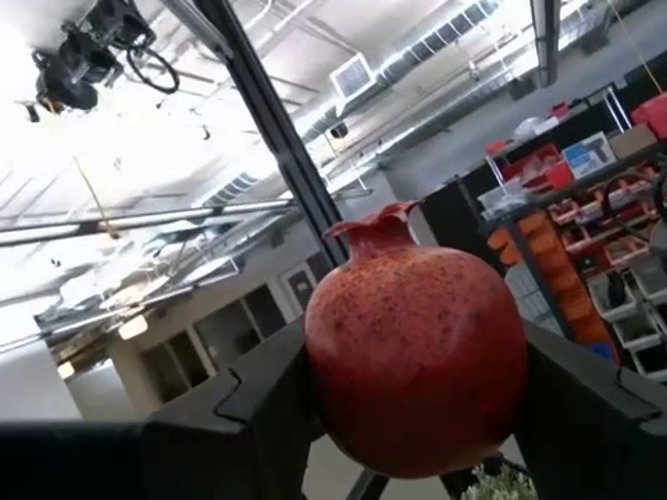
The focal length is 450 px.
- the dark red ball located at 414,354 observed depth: 0.08 metres
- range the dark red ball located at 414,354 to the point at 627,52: 5.00 metres
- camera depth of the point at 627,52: 3.89 metres
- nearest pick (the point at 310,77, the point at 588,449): the point at 588,449
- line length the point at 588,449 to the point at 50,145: 3.41 metres
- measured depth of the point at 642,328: 1.88 metres
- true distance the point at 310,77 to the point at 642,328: 3.03 metres
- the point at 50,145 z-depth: 2.88 metres
